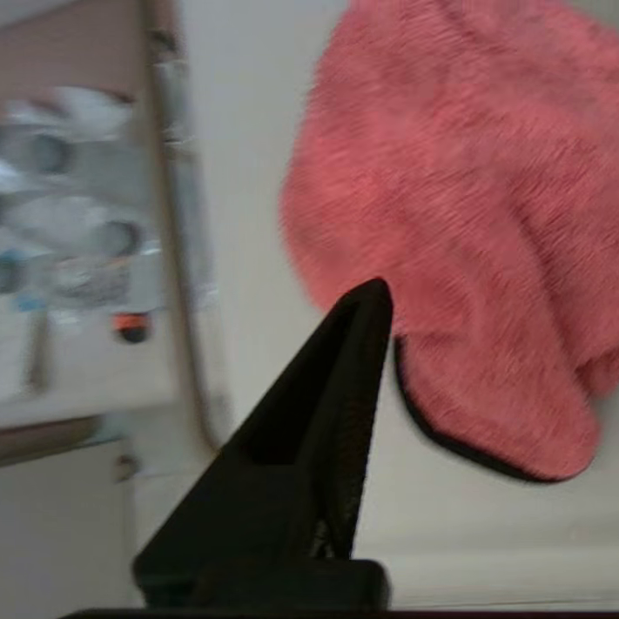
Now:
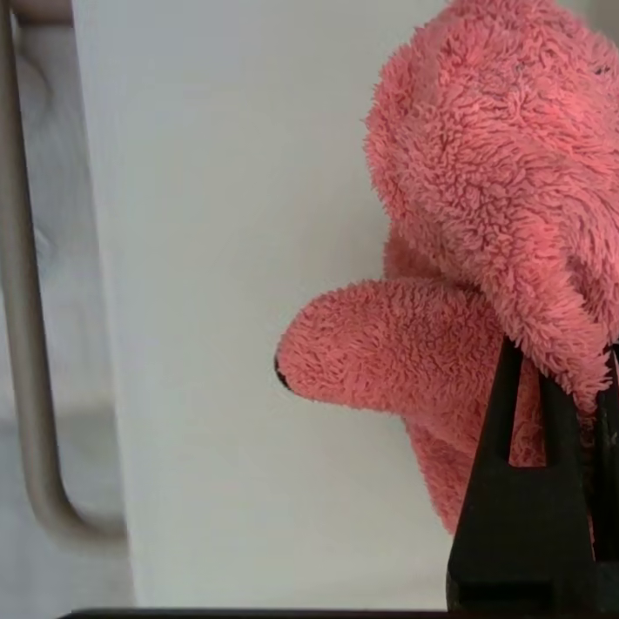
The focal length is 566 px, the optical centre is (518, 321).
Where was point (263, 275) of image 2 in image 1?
hidden
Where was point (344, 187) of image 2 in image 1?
hidden
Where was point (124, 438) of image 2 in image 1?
[235, 370]
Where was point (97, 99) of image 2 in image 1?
[200, 66]
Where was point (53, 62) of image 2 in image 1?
[177, 44]
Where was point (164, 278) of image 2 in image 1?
[257, 221]
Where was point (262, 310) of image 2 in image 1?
hidden
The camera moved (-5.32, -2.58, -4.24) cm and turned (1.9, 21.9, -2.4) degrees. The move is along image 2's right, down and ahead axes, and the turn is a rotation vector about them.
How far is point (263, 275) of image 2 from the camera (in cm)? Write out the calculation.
Same point in image 1: hidden, so can't triangulate
Depth ≈ 24.3 cm
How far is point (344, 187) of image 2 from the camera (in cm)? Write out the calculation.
Same point in image 1: hidden, so can't triangulate
Depth ≈ 25.2 cm
